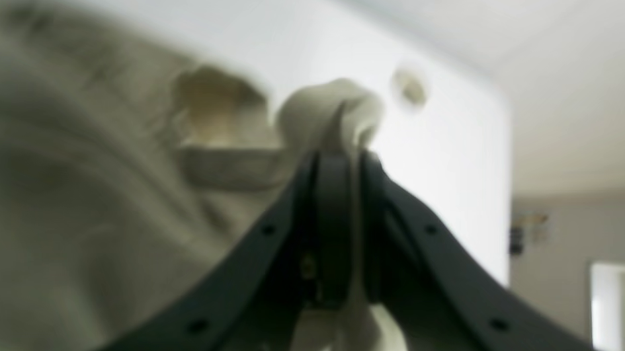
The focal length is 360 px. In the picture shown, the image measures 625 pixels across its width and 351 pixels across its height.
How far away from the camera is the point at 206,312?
63mm

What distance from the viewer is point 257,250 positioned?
3.15 inches

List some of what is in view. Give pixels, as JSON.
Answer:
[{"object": "T-shirt", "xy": [59, 208]}]

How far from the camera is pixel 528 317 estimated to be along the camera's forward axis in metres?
0.055

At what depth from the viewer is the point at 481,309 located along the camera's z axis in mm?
58

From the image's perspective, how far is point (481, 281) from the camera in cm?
6.5

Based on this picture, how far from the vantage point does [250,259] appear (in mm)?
77
